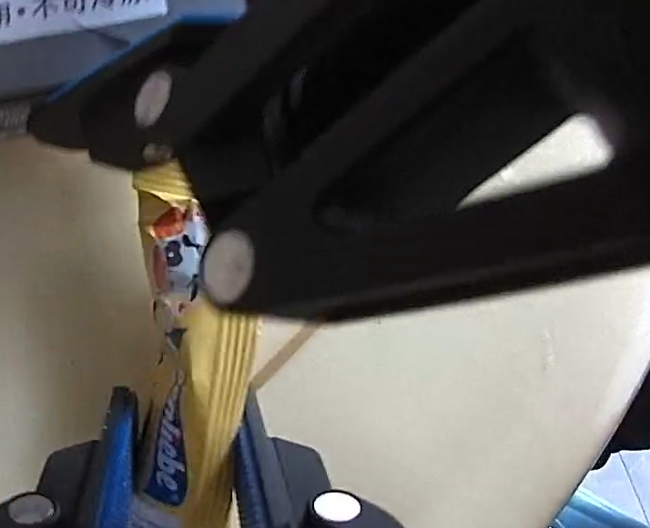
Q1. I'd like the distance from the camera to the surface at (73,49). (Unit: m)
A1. 0.091 m

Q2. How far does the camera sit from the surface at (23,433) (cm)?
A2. 11.4 cm

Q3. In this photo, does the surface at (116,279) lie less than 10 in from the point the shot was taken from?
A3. yes

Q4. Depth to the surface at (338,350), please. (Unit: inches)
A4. 5.7 in

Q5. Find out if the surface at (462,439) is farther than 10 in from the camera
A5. no

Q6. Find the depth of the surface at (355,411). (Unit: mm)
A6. 146 mm

